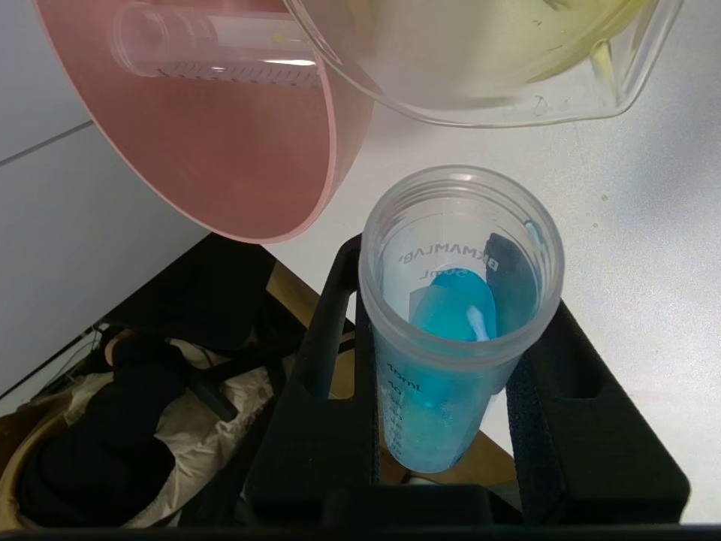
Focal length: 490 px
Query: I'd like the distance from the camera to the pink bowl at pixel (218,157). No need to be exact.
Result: approximately 10 in
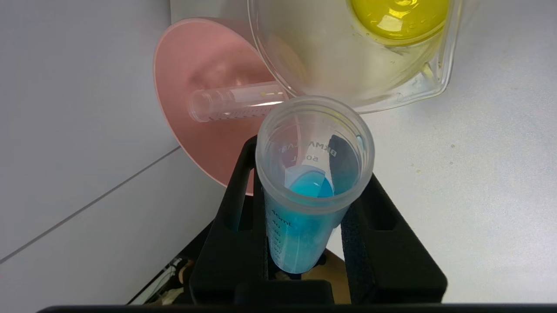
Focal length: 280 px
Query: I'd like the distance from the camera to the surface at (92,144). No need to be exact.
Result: approximately 12 in
